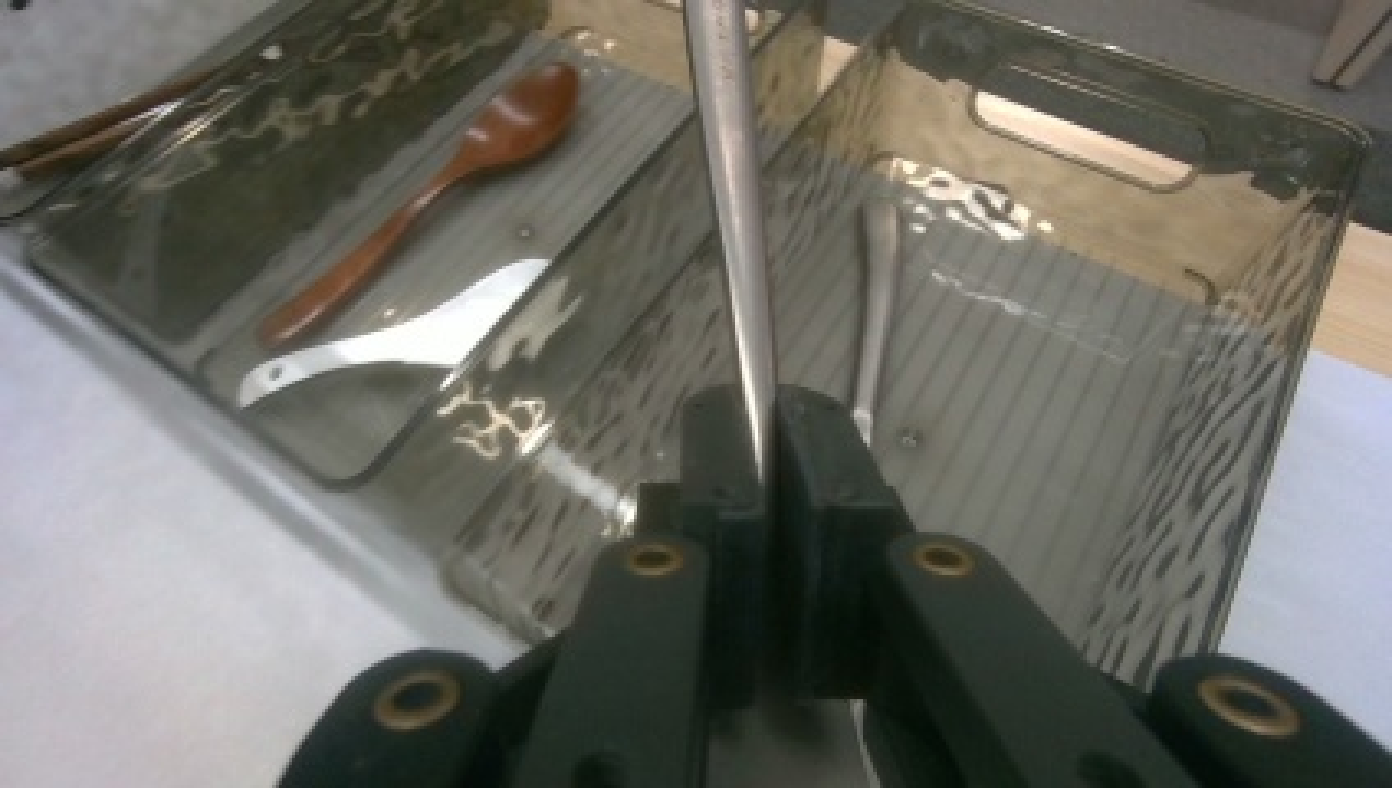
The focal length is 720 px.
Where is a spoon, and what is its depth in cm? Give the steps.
Position in the image: (520, 126)
Endpoints: (265, 319), (575, 81)
Span in pixels = √((575 - 265)² + (319 - 81)²) = 391 px
Actual span ≈ 16.9 cm
Distance = focal length · actual span / span in pixels = 720 · 16.9 / 391 = 31.1 cm
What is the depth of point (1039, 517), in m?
0.240
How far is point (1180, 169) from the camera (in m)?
0.257
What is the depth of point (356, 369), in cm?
26.8
